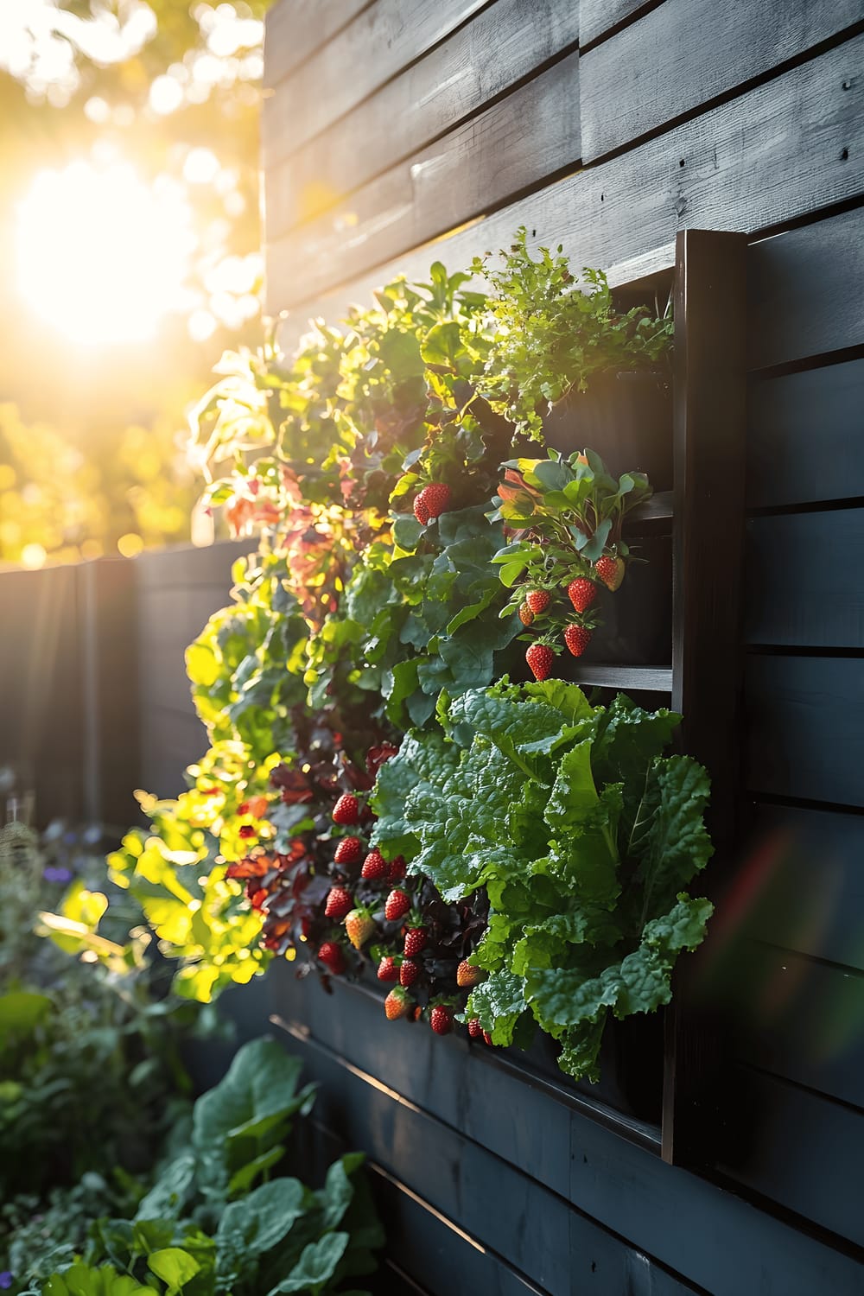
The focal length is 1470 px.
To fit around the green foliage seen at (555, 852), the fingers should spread 11.0in.
